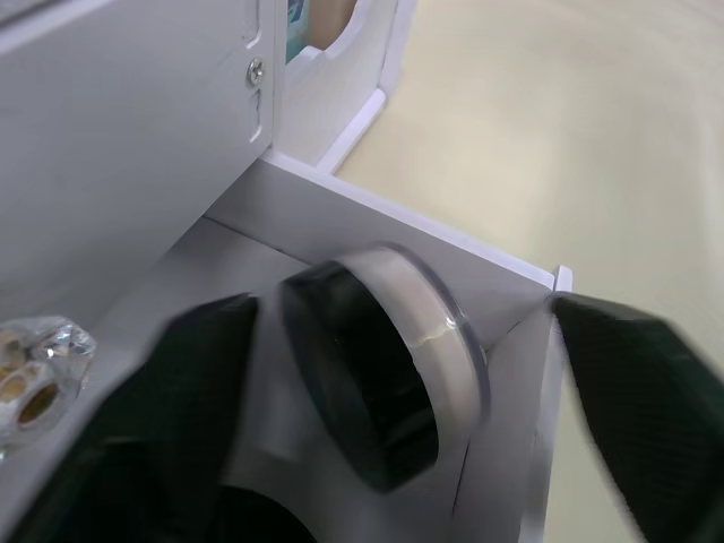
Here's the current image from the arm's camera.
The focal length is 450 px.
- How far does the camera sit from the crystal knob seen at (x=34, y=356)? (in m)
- 0.061 m.
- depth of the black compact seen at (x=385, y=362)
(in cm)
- 9.0 cm.
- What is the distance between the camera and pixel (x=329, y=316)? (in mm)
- 95 mm.
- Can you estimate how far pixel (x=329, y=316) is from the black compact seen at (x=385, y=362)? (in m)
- 0.015 m.
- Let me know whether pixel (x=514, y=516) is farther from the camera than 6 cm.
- Yes.
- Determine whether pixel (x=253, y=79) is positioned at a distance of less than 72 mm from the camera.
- No.
